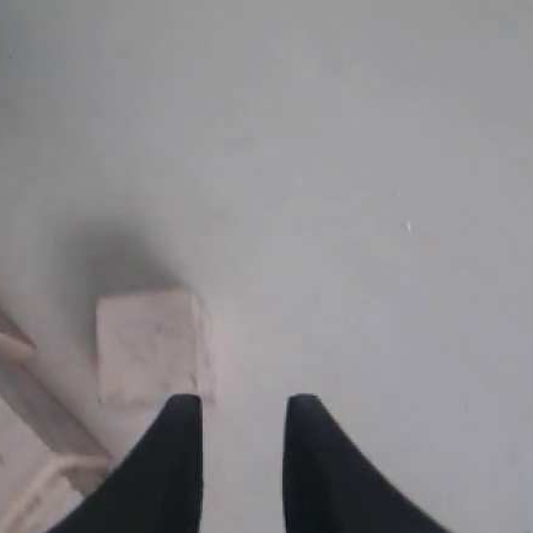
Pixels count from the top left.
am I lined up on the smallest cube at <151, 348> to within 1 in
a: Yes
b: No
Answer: b
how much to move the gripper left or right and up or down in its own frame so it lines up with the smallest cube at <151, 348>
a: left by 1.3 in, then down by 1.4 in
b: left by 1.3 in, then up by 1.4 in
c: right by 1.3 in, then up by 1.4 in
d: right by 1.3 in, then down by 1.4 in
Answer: a
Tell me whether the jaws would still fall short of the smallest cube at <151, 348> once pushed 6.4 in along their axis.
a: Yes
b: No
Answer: b
